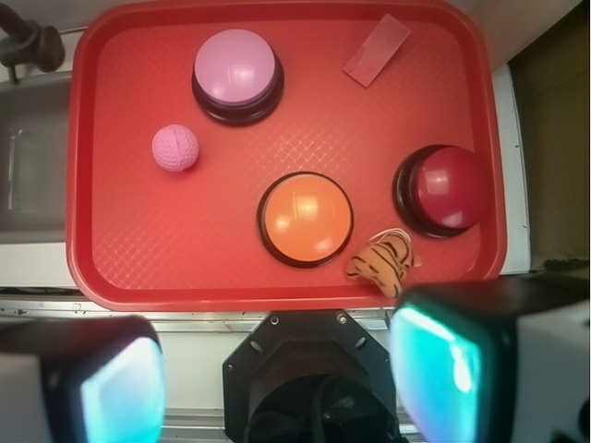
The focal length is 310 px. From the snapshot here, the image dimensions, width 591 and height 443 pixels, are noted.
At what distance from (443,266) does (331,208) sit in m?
0.14

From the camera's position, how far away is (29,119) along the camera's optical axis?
31.1cm

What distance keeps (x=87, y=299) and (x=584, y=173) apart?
1.659ft

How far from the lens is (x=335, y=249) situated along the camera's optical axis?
26.2 cm

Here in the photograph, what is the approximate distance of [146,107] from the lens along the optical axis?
0.30m

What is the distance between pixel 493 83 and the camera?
0.33m

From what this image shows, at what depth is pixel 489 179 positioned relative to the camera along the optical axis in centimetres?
28.9

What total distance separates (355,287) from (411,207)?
9.1cm

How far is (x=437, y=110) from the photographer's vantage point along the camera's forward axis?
0.30m

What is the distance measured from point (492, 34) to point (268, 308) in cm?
36.7

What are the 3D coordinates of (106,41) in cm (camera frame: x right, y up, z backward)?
(-18.2, 19.3, -30.0)

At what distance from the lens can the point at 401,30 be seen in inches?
11.63

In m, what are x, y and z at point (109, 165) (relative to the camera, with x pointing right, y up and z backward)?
(-0.168, 0.059, -0.293)

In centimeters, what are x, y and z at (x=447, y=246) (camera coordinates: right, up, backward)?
(16.6, -2.1, -29.8)

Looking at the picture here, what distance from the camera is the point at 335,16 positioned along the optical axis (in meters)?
0.30

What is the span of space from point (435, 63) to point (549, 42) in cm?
12.8

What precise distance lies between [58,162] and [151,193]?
117 millimetres

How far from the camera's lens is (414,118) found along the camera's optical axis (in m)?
0.30
